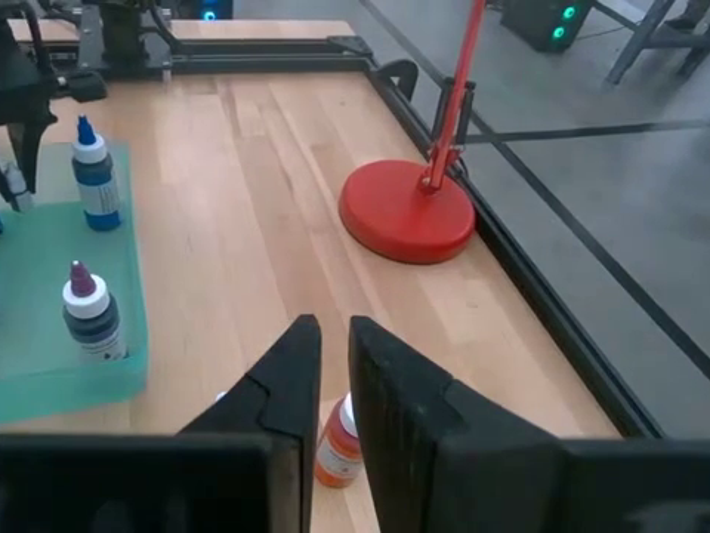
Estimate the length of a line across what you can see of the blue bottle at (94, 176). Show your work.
Actual span ~ 11.2 cm
Opposite edges: (82, 115), (105, 230)
Span in the image = sqrt((105 - 82)**2 + (230 - 115)**2) = 117 px
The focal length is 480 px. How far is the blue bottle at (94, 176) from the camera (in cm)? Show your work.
Depth = focal length * actual span / span in the image = 480 * 11.2 / 117 = 45.9 cm
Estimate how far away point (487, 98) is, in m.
2.82
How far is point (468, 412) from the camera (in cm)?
6.4
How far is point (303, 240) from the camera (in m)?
0.50
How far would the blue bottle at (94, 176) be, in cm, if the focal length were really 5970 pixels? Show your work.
Depth = focal length * actual span / span in the image = 5970 * 11.2 / 117 = 571.5 cm
